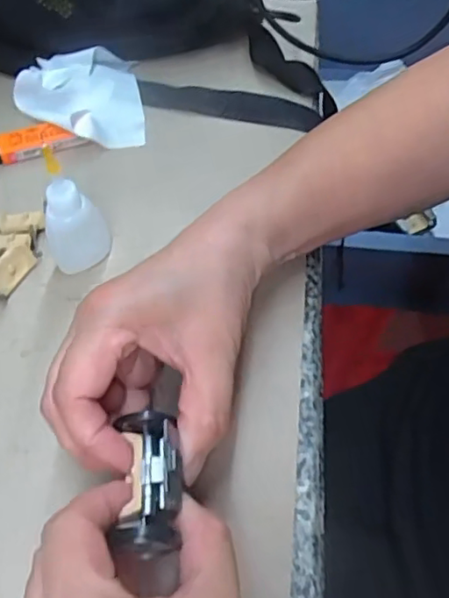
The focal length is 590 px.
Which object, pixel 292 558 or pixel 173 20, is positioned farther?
pixel 173 20

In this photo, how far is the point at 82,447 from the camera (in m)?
0.234

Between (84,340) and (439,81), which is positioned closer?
(84,340)

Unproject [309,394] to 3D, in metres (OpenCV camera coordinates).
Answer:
(0.041, 0.046, 0.311)

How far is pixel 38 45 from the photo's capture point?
0.420m

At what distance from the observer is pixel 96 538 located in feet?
0.656

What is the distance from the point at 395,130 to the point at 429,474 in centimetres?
19.3

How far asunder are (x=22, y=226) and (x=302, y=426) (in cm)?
20.5

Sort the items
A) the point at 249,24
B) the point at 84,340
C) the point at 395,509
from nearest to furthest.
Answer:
the point at 84,340, the point at 395,509, the point at 249,24

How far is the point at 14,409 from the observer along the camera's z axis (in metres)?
0.302

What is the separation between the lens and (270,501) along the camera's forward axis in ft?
0.933

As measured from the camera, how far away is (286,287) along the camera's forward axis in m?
0.339

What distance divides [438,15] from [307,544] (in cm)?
71.0

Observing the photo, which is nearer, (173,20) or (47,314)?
(47,314)

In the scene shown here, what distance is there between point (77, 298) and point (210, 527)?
0.526 ft

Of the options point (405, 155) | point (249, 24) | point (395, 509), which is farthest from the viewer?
point (249, 24)

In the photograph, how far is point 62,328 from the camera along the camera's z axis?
1.079 feet

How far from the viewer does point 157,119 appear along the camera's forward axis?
0.414 metres

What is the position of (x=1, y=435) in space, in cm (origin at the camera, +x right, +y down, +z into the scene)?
(-11.2, 6.7, 29.5)

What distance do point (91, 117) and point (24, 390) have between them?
19.9 cm

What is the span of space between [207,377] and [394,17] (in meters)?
0.676

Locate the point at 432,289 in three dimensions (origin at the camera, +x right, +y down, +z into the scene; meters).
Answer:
(0.192, -0.012, 0.576)

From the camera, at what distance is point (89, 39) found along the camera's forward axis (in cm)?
41.3
